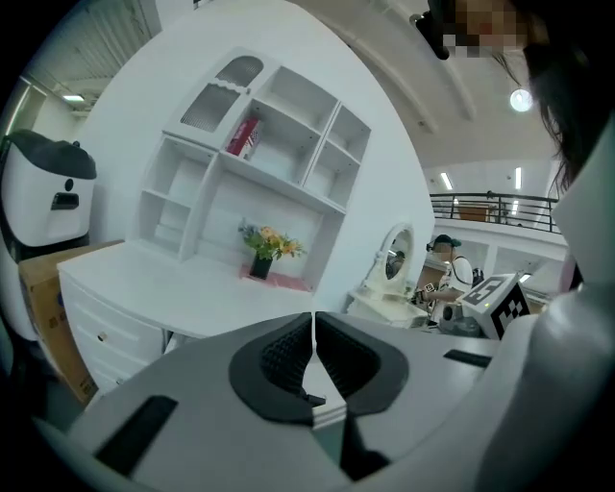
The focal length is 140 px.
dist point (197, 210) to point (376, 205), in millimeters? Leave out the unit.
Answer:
1313
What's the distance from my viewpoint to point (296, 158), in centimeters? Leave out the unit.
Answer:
87.0
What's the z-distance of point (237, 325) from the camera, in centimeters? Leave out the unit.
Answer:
35.6
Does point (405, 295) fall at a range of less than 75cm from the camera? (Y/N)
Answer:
N
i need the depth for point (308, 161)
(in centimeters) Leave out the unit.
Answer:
68.9
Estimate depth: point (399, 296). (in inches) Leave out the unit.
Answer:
57.6
